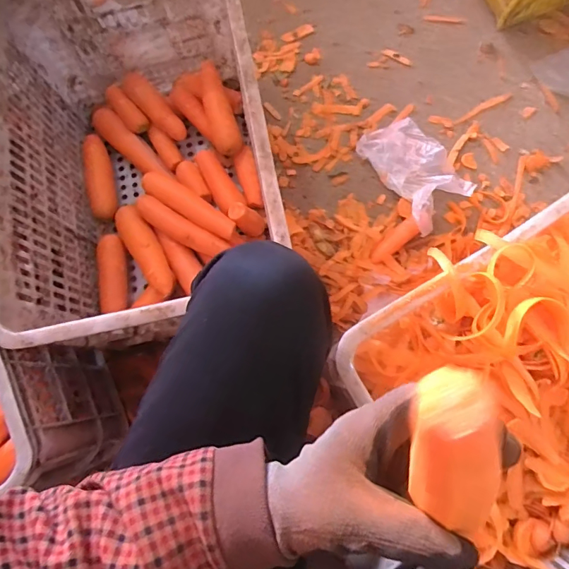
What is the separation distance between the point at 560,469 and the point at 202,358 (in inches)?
16.82

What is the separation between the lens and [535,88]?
2.697ft

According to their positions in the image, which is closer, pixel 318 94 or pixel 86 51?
pixel 86 51

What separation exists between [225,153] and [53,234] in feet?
0.982

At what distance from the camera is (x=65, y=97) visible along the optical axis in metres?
0.734

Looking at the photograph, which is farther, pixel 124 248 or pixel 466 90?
pixel 466 90

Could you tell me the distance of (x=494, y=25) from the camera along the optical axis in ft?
2.775

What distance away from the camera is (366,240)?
2.526ft

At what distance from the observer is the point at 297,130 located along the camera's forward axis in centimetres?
82.3

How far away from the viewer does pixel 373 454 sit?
9.97 inches

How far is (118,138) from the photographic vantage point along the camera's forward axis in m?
0.760

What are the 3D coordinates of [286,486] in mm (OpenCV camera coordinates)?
(2, 119, 263)

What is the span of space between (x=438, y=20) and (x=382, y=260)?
537 millimetres

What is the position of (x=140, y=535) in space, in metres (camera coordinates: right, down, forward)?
(-0.085, 0.146, 0.263)

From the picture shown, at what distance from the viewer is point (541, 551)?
51.1 cm

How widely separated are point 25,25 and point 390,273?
2.204 ft

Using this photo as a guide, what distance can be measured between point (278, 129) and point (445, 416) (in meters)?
0.747

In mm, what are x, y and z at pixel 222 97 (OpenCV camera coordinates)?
(-106, -323, 735)

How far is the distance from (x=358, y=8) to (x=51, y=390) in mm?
897

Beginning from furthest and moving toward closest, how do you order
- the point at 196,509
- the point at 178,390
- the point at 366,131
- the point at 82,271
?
the point at 366,131
the point at 82,271
the point at 178,390
the point at 196,509

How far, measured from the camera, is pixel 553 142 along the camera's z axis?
2.614 ft

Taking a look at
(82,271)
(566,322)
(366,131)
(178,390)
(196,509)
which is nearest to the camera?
(196,509)
